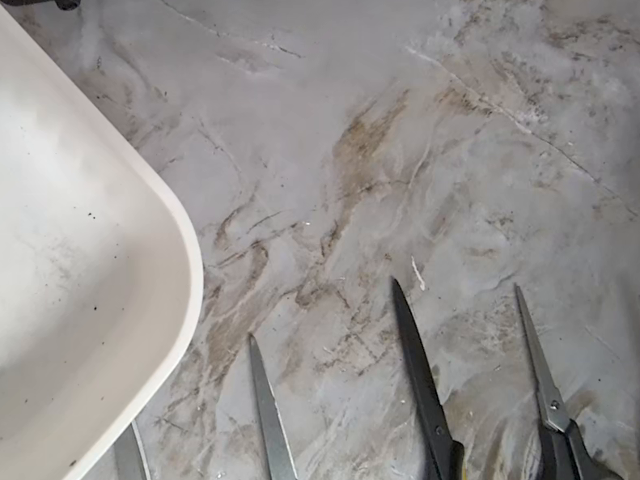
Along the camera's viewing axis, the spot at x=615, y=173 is 38 centimeters out.
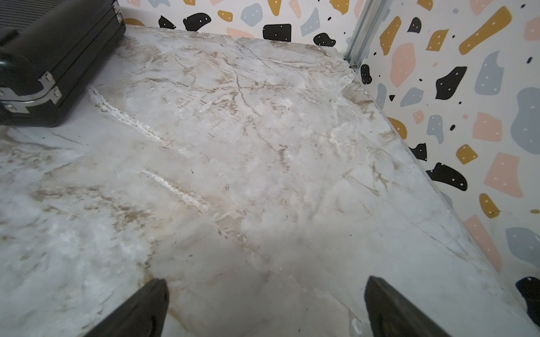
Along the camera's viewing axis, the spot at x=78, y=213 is 15 centimeters out.
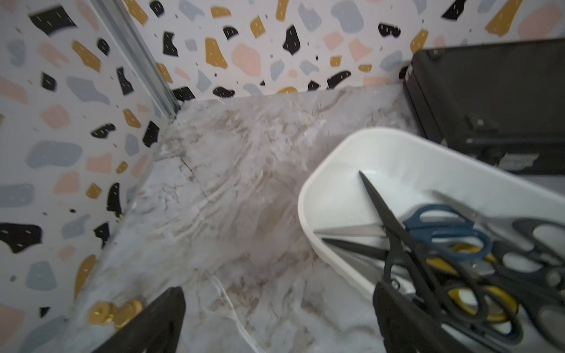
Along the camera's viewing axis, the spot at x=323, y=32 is 33 centimeters out.
